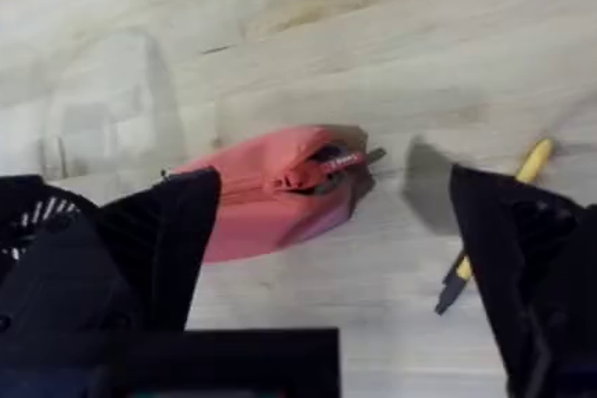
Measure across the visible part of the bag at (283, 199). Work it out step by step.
Physical size ~ 8.2 cm
Edges: (262, 136), (297, 241)
Apparent size = sqrt((297 - 262)**2 + (241 - 136)**2) = 111 px
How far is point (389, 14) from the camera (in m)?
0.39
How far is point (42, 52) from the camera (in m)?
0.56
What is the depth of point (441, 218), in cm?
37.4
